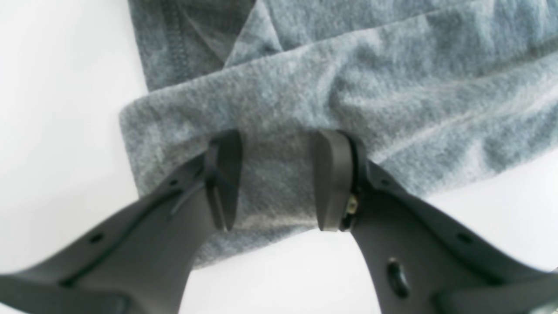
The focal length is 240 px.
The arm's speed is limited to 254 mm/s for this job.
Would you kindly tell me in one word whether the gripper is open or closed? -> Open
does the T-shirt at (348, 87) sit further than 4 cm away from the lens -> Yes.
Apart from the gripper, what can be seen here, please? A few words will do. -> Grey fabric, white surface
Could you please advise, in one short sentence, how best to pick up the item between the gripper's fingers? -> Pinch a raised fold of the grey fabric and lift it slowly.
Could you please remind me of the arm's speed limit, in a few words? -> 254 mm/s
